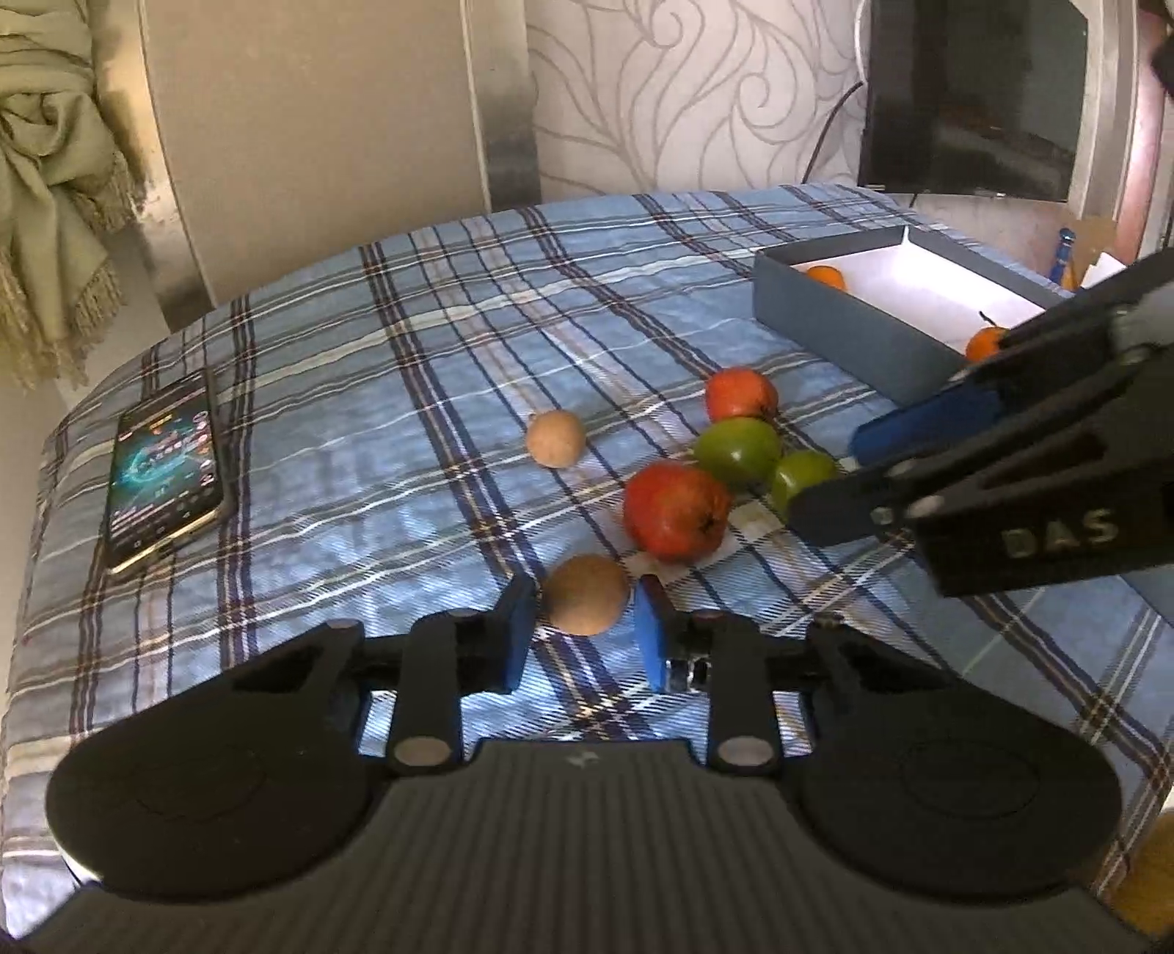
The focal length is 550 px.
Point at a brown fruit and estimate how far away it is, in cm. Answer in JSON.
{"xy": [585, 594], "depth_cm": 15.1}
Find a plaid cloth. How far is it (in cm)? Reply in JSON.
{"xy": [381, 382], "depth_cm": 28.2}
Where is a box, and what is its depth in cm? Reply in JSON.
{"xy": [899, 332], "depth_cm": 22.0}
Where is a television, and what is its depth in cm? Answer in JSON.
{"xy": [976, 87], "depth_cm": 57.5}
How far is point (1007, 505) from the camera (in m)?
0.082
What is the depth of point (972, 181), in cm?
70.7
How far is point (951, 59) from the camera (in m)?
0.524
